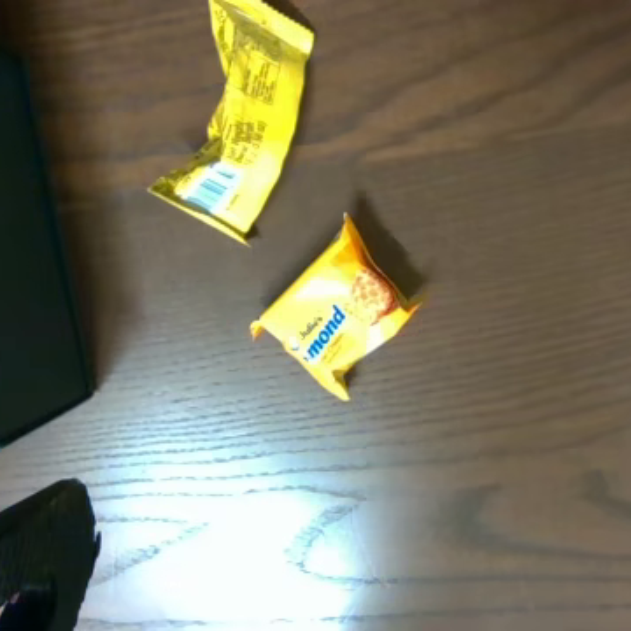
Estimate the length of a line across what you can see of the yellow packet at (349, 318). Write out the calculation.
Actual size ~ 5.0 cm
Edges: (301, 277), (379, 344)
Size in the image = sqrt((379 - 301)**2 + (344 - 277)**2) = 103 px
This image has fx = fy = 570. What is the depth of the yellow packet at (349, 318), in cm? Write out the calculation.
Depth = focal length * actual size / size in the image = 570 * 5.0 / 103 = 27.7 cm
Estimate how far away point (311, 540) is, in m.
0.32
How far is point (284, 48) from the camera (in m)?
0.27
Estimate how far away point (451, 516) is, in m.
0.32
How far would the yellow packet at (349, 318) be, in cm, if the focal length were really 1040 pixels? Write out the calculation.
Depth = focal length * actual size / size in the image = 1040 * 5.0 / 103 = 50.5 cm
